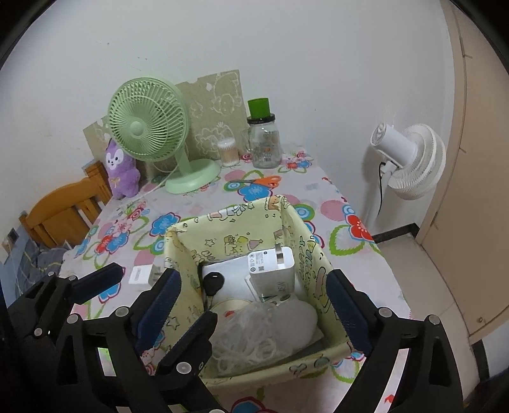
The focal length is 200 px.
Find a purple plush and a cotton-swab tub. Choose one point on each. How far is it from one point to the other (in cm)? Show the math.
Purple plush: at (122, 168), depth ≈ 50.0 cm
Cotton-swab tub: at (227, 152), depth ≈ 53.7 cm
Gap in the image plane ≈ 33.6 cm
Depth gap = 53.7 − 50.0 = 3.7 cm
Total distance = √(gap in the image plane² + depth gap²) = √(33.6² + 3.7²) = 33.8 cm
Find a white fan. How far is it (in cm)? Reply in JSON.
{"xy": [410, 159], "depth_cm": 45.8}
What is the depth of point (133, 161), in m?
0.521
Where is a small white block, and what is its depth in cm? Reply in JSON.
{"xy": [140, 275], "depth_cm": 27.4}
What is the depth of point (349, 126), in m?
0.588
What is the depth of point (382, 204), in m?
0.893
